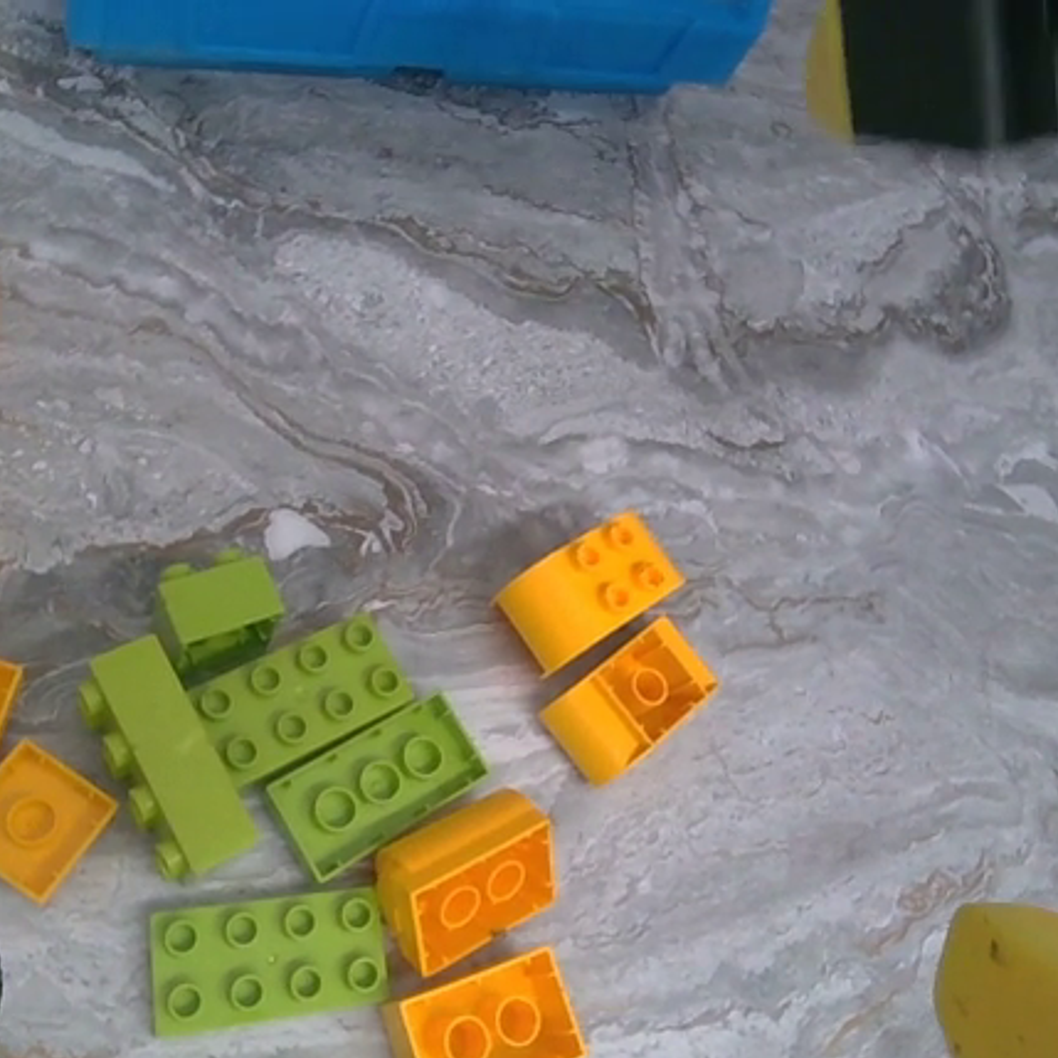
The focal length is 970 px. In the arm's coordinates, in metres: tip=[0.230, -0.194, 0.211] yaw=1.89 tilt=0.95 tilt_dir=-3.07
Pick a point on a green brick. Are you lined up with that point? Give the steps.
Green brick: pixel (287, 955)
Where the gripper would land if lowered straight down: (220, 1031)
Gap right in the picture ≈ 0.016 m
Gap up in the picture ≈ 0.019 m
Picture right, in the arm's axes = (cos(yaw), sin(yaw)) = (cos(1.89), sin(1.89)) = (-0.314, 0.949)
Picture up, in the arm's axes = (-sin(yaw), cos(yaw)) = (-0.949, -0.314)
Move = gap right × picture right + gap up × picture up = 0.016 × (-0.314, 0.949) + 0.019 × (-0.949, -0.314) = (-0.023, 0.009) m
Target = tip + move = (0.230, -0.194) + (-0.023, 0.009) = (0.207, -0.185) m
Distance to move = √((-0.023)² + 0.009²) = 0.025 m
Lined up (within 0.02 m)? 0.025 ≥ 0.02, so no
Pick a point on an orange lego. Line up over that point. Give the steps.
Orange lego: pixel (467, 876)
Where the gripper would land if lowered straight down: (220, 1031)
Gap right in the picture ≈ 0.062 m
Gap up in the picture ≈ 0.040 m
Picture right, in the arm's axes = (cos(yaw), sin(yaw)) = (cos(1.89), sin(1.89)) = (-0.314, 0.949)
Picture up, in the arm's axes = (-sin(yaw), cos(yaw)) = (-0.949, -0.314)
Move = gap right × picture right + gap up × picture up = 0.062 × (-0.314, 0.949) + 0.040 × (-0.949, -0.314) = (-0.057, 0.046) m
Target = tip + move = (0.230, -0.194) + (-0.057, 0.046) = (0.173, -0.148) m
Distance to move = √((-0.057)² + 0.046²) = 0.073 m
Lined up before moving (within 0.02 m)? 0.073 ≥ 0.02, so no
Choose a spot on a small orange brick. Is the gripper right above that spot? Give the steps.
Small orange brick: pixel (33, 815)
Where the gripper would land if lowered straight down: (220, 1031)
Gap right in the picture ≈ -0.055 m
Gap up in the picture ≈ 0.052 m
Picture right, in the arm's axes = (cos(yaw), sin(yaw)) = (cos(1.89), sin(1.89)) = (-0.314, 0.949)
Picture up, in the arm's axes = (-sin(yaw), cos(yaw)) = (-0.949, -0.314)
Move = gap right × picture right + gap up × picture up = -0.055 × (-0.314, 0.949) + 0.052 × (-0.949, -0.314) = (-0.032, -0.069) m
Target = tip + move = (0.230, -0.194) + (-0.032, -0.069) = (0.198, -0.263) m
Distance to move = √((-0.032)² + (-0.069)²) = 0.076 m
Lined up (within 0.02 m)? 0.076 ≥ 0.02, so no
